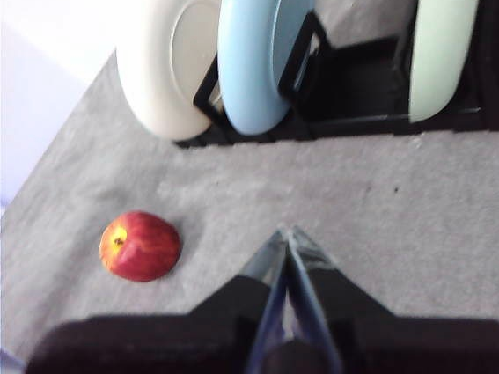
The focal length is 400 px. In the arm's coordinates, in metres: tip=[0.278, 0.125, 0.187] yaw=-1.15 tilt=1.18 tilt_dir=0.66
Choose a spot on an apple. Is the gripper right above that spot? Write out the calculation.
Apple: pixel (140, 245)
Where the gripper would land: below the picture
Offset right in the picture ≈ -0.237 m
Offset up in the picture ≈ 0.131 m
Picture right, in the arm's axes = (cos(yaw), sin(yaw)) = (cos(-1.15), sin(-1.15)) = (0.408, -0.913)
Picture up, in the arm's axes = (-sin(yaw), cos(yaw)) = (0.913, 0.408)
Move = offset right × picture right + offset up × picture up = -0.237 × (0.408, -0.913) + 0.131 × (0.913, 0.408) = (0.023, 0.270) m
Goal = tip + move = (0.278, 0.125) + (0.023, 0.270) = (0.301, 0.395) m
Length of the move = √(0.023² + 0.270²) = 0.271 m
Lined up (within 0.02 m)? 0.271 ≥ 0.02, so no
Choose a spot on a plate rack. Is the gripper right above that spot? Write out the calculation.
Plate rack: pixel (370, 84)
Where the gripper would land: below the picture
Offset right in the picture ≈ 0.009 m
Offset up in the picture ≈ 0.264 m
Picture right, in the arm's axes = (cos(yaw), sin(yaw)) = (cos(-1.15), sin(-1.15)) = (0.408, -0.913)
Picture up, in the arm's axes = (-sin(yaw), cos(yaw)) = (0.913, 0.408)
Move = offset right × picture right + offset up × picture up = 0.009 × (0.408, -0.913) + 0.264 × (0.913, 0.408) = (0.245, 0.099) m
Goal = tip + move = (0.278, 0.125) + (0.245, 0.099) = (0.523, 0.224) m
Length of the move = √(0.245² + 0.099²) = 0.264 m
Lined up (within 0.02 m)? 0.264 ≥ 0.02, so no
